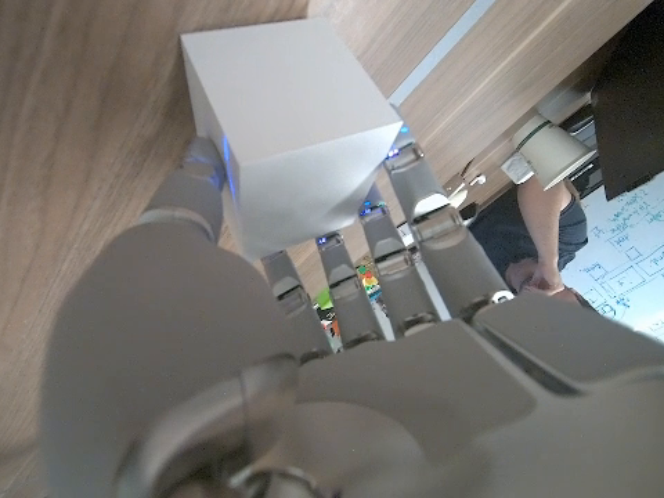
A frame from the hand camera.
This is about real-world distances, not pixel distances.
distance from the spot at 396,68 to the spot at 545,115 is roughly 61.3 cm
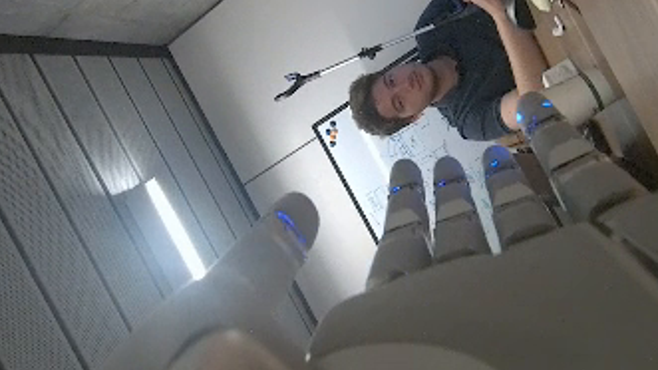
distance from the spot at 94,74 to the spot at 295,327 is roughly 156.3 cm
